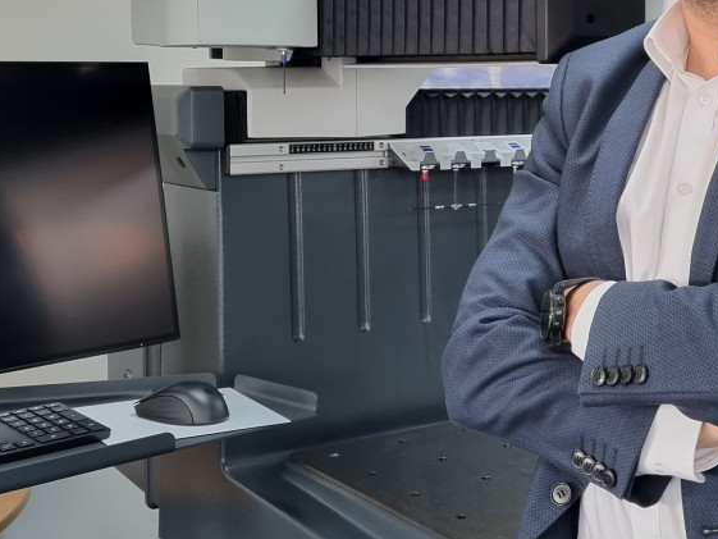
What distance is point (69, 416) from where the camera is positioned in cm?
138

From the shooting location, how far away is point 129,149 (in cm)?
142

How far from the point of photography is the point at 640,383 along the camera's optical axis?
38.3 inches

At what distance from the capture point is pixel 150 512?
2668 millimetres

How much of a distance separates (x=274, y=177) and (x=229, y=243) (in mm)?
99

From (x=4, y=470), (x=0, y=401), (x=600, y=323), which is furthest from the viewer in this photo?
(x=0, y=401)

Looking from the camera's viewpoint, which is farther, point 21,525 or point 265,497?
point 21,525

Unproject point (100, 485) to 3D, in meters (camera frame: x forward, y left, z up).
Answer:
(2.59, 0.50, -0.42)

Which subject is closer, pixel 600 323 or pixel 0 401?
pixel 600 323

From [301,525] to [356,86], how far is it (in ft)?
1.78

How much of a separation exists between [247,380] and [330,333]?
12cm

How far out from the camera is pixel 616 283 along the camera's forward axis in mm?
1026

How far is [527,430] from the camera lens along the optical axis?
1105 mm

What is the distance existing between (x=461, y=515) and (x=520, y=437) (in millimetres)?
227

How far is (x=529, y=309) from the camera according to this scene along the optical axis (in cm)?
116

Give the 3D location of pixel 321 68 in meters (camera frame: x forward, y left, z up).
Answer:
(1.55, 0.05, 0.26)

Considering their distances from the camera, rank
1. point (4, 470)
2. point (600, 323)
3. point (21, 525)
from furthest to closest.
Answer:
point (21, 525) > point (4, 470) > point (600, 323)

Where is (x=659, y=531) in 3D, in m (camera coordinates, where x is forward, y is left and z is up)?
(1.05, -0.26, -0.23)

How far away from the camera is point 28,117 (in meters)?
1.36

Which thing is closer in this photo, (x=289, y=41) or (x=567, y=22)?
(x=567, y=22)

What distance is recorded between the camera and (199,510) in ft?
5.44

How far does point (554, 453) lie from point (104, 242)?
1.95 ft

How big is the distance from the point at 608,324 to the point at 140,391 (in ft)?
2.31
